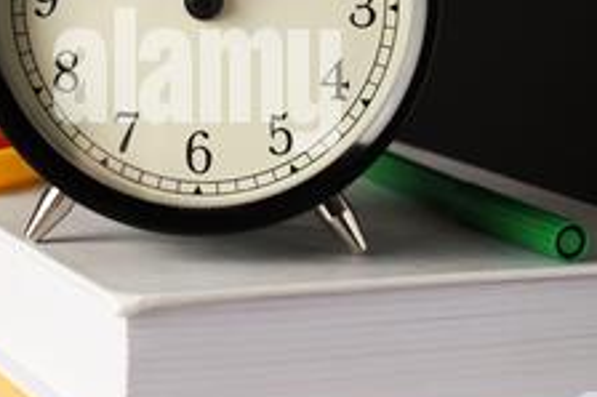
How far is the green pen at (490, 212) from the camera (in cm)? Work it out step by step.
Edges: (373, 167), (587, 250)
Actual size across the view ≈ 5.1 cm
Apparent size = √((587 - 373)² + (250 - 167)²) = 230 px
Focal length ≈ 3300 px
Depth = focal length · actual size / apparent size = 3300 · 5.1 / 230 = 73.2 cm
